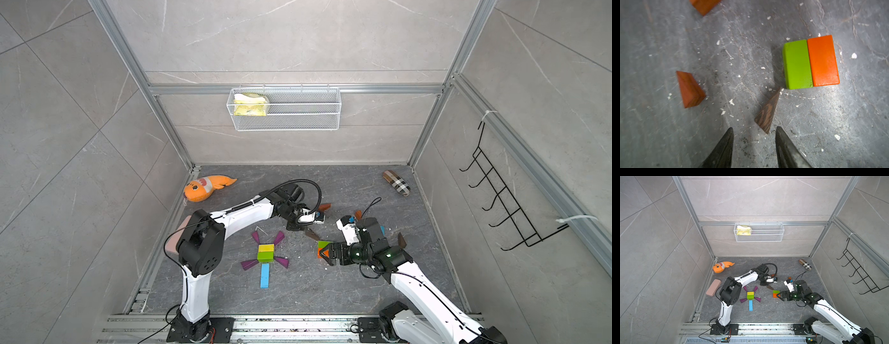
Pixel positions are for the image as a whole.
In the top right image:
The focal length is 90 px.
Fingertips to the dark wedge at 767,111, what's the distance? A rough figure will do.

4 cm

